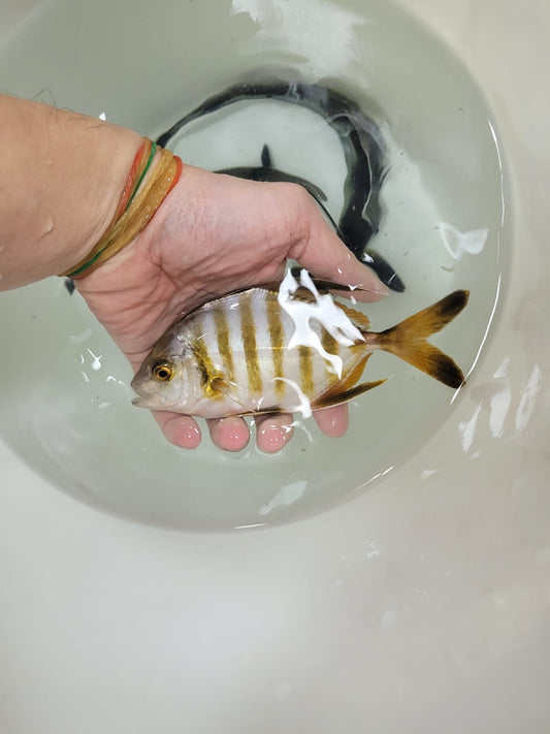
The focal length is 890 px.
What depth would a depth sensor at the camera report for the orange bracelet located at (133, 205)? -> The scene depth at the orange bracelet located at (133, 205) is 37.0 cm.
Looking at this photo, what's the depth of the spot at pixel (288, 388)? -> The scene depth at the spot at pixel (288, 388) is 36.6 cm.
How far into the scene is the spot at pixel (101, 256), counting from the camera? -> The spot at pixel (101, 256) appears at a camera distance of 37.5 cm.
